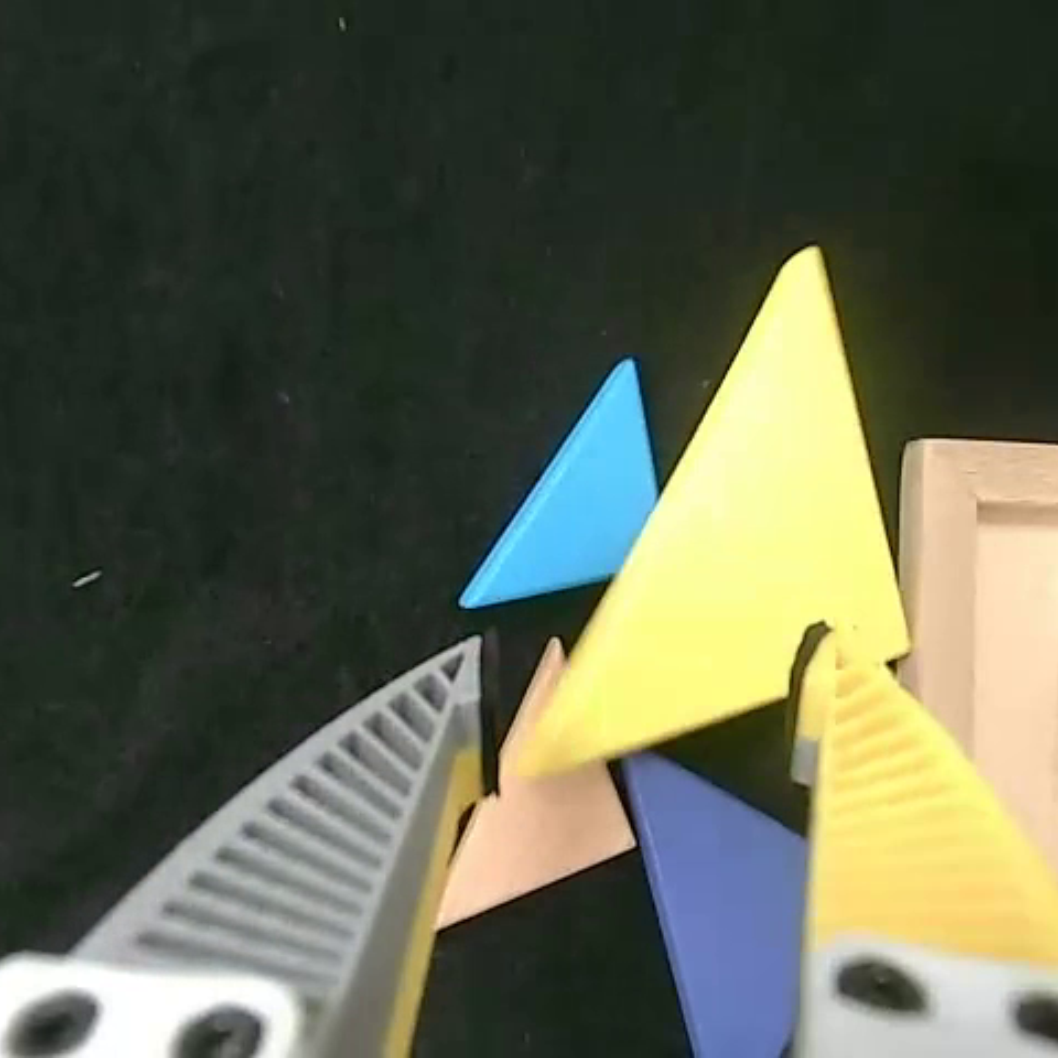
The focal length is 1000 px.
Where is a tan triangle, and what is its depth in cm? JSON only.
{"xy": [538, 821], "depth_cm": 15.8}
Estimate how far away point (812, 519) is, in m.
0.159
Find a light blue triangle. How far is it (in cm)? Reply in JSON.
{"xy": [580, 497], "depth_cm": 15.9}
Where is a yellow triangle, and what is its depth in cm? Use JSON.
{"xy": [748, 571], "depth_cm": 15.7}
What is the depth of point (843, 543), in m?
0.160
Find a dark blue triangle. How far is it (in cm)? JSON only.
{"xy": [728, 891], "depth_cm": 16.1}
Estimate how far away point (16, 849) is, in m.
0.151
